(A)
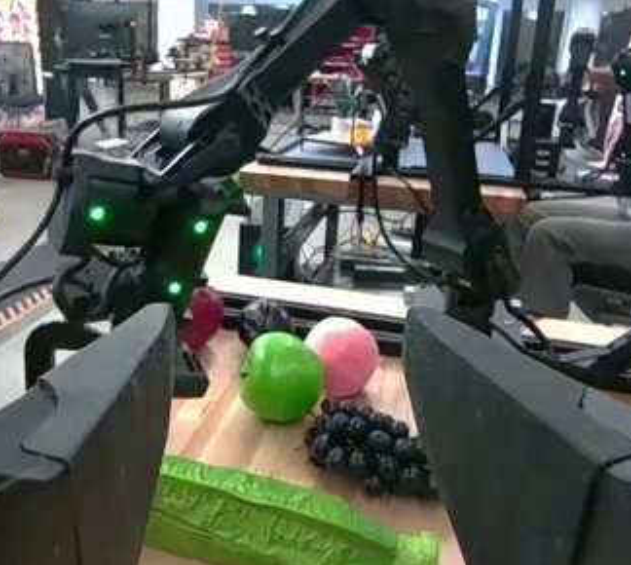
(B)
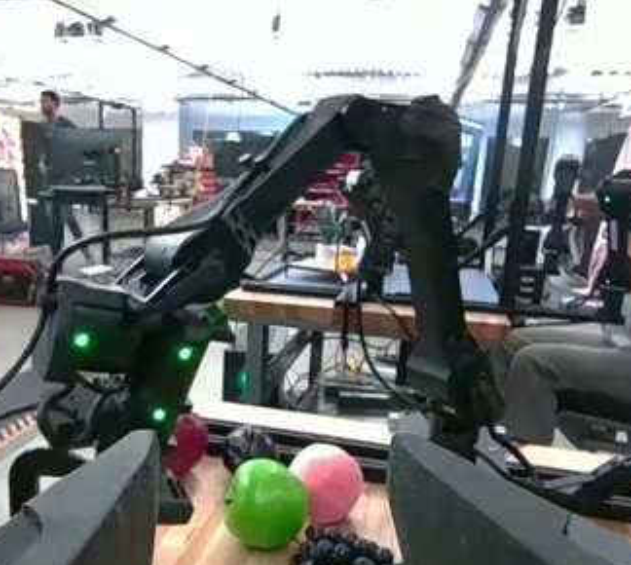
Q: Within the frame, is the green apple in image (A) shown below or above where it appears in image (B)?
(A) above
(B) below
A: A
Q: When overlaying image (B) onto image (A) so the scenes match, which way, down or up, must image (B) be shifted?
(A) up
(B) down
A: A
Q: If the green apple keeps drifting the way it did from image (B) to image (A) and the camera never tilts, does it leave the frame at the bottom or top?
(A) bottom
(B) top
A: B
